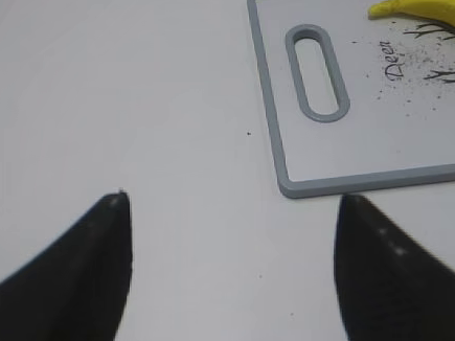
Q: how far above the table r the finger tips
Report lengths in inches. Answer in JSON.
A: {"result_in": 8.8}
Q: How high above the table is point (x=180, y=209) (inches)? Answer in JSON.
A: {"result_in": 0.0}
